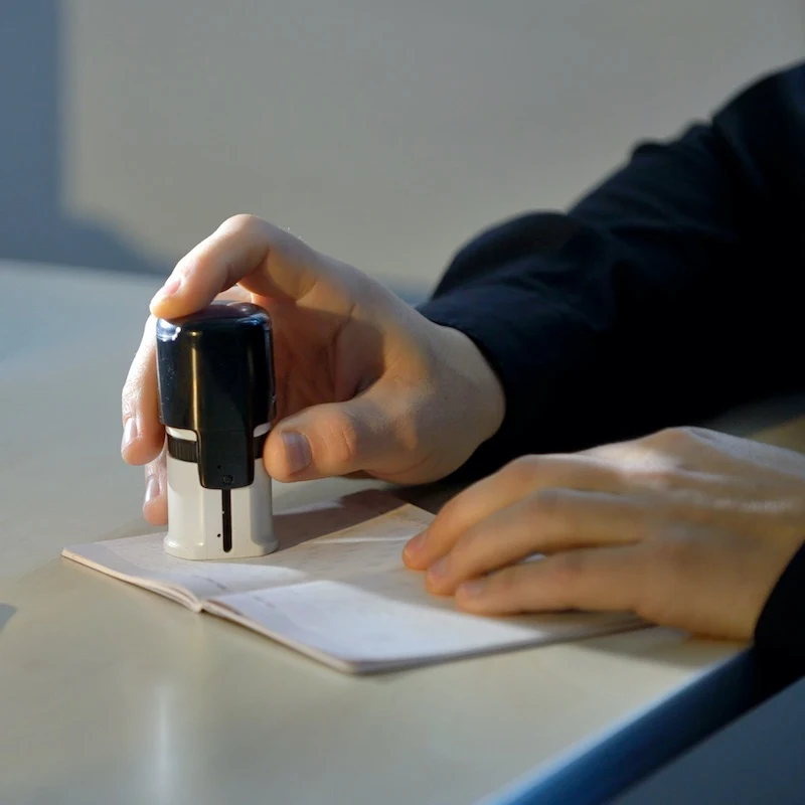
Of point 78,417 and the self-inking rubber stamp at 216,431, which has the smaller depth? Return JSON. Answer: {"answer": "self-inking rubber stamp at 216,431"}
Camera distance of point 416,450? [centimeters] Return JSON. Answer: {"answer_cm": 60.8}
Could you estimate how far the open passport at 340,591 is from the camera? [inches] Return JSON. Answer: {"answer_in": 20.7}
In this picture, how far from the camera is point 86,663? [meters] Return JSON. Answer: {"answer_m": 0.488}
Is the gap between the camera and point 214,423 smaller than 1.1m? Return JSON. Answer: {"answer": true}
